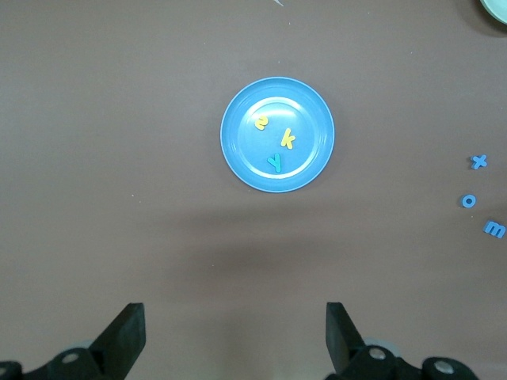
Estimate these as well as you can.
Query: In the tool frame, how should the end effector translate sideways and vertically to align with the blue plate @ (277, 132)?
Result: It's 4.8 centimeters right and 13.6 centimeters up.
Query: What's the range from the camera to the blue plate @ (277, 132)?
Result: That's 54.7 centimeters.
